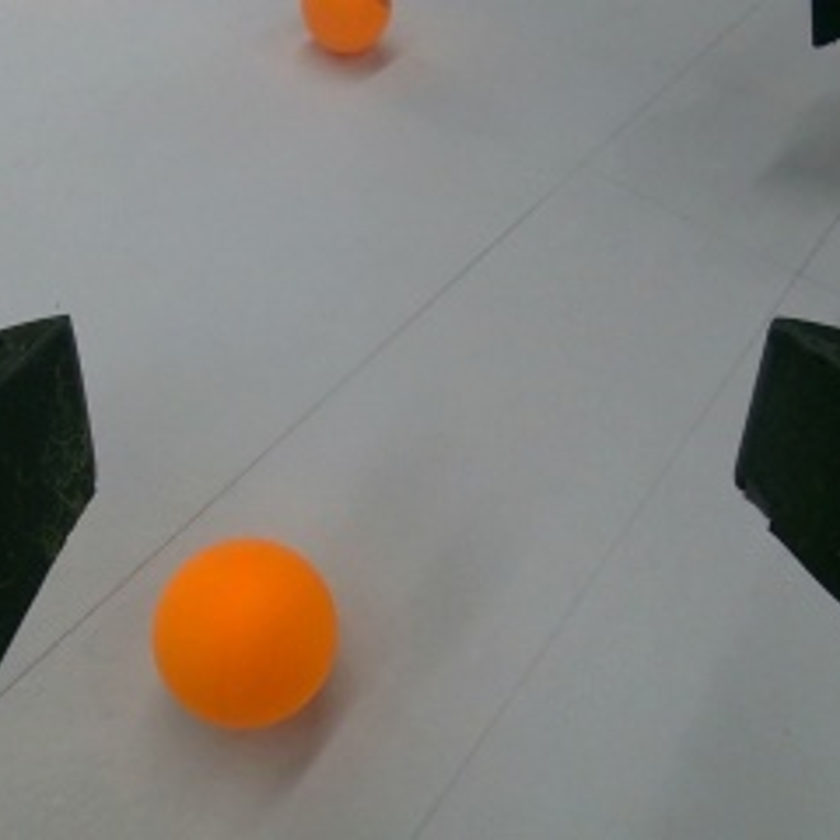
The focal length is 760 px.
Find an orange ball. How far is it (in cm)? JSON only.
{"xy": [246, 631], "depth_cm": 15.1}
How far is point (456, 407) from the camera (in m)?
0.23
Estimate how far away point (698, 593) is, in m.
0.20
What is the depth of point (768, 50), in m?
0.37
